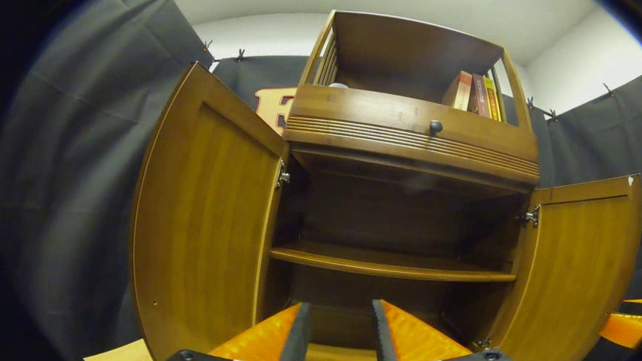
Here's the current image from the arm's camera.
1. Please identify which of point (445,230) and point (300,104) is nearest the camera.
It's point (300,104).
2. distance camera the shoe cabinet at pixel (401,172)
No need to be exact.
Approximately 456 millimeters.
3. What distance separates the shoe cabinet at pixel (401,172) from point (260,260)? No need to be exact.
332 millimeters
